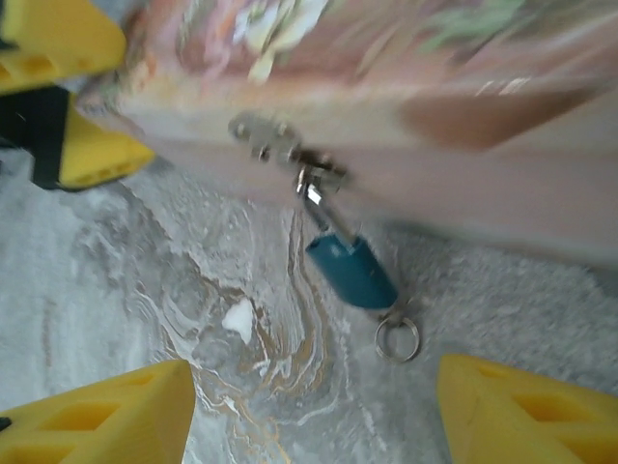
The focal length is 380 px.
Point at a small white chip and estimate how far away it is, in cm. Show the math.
Position in the image: (237, 320)
Edge pixels: (235, 331), (253, 307)
Size in pixels = √((253 - 235)² + (331 - 307)²) = 30 px
True size ≈ 1.4 cm
Depth = focal length × true size / size in pixels = 380 × 1.4 / 30 = 17.7 cm
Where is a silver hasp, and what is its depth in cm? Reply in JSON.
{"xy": [259, 133], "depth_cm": 9.4}
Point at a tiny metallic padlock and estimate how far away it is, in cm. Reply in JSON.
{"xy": [313, 188], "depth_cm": 10.6}
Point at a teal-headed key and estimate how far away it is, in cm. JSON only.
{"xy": [352, 272], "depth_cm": 11.6}
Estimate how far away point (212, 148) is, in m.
0.12
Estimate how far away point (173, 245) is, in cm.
23.4
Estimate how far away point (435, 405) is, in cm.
11.9
